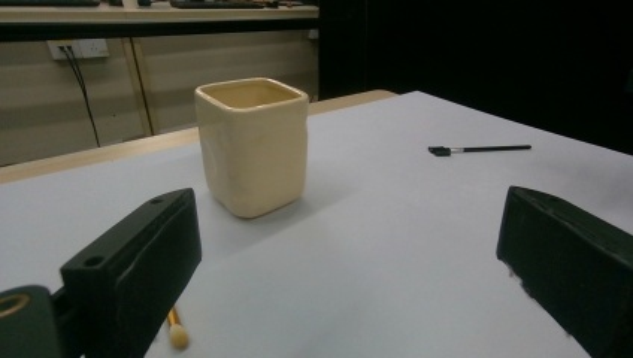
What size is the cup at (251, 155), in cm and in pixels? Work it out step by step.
Actual size ≈ 13.9 cm
Opposite edges: (251, 78), (251, 217)
Size in the image = 217 - 78 = 139 px
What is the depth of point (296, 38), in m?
1.741
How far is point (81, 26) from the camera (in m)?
0.861
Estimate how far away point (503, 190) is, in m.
0.377
